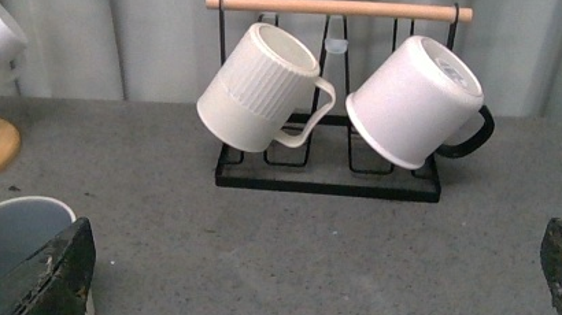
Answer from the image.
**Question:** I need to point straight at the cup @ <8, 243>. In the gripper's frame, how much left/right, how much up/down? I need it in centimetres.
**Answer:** You'd move 19.1 cm left and 20.8 cm down.

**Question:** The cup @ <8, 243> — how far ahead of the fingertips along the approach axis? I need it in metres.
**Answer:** About 0.213 m, forward only.

